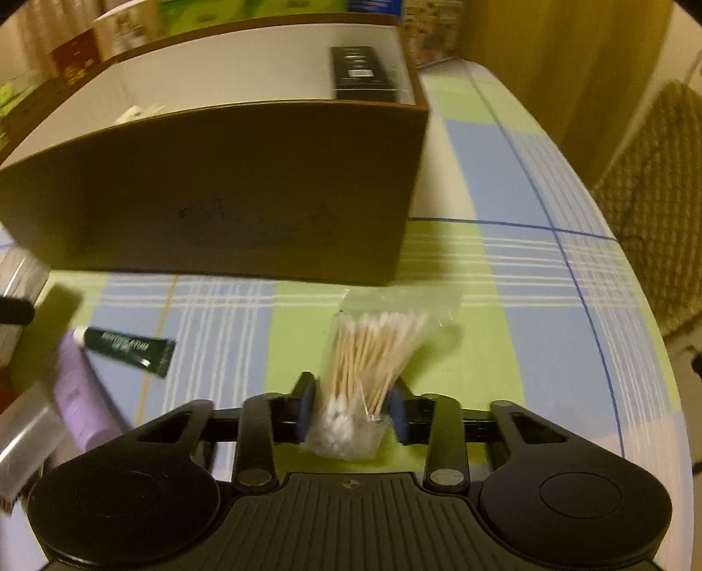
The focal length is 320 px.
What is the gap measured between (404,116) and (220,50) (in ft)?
0.988

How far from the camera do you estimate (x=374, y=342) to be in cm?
13.5

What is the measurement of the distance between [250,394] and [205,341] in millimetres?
45

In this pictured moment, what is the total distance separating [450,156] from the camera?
285mm

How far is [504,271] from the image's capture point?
8.42 inches

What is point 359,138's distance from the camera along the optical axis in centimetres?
11.6

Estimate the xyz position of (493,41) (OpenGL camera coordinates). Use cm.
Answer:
(27.2, 49.2, -42.8)

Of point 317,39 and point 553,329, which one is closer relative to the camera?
point 553,329

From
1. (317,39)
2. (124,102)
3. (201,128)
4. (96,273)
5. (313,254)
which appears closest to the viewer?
(201,128)

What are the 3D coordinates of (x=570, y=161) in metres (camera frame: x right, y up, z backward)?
(0.587, 0.373, -0.669)

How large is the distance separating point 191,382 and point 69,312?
14.0cm

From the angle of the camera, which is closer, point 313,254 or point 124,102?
point 313,254

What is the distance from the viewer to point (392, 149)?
0.120 metres

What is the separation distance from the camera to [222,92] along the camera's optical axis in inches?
12.04

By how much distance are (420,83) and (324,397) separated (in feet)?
0.478

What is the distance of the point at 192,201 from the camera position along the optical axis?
0.148m

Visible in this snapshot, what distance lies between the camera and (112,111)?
274mm

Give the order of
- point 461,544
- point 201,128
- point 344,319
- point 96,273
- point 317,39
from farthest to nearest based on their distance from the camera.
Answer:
point 317,39
point 96,273
point 344,319
point 201,128
point 461,544

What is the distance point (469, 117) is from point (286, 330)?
1.096 feet

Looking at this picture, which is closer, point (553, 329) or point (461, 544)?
point (461, 544)

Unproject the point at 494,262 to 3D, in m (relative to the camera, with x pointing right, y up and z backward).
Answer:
(0.103, 0.027, -0.217)

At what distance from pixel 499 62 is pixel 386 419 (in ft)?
2.233

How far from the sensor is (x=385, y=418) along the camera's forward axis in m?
0.119
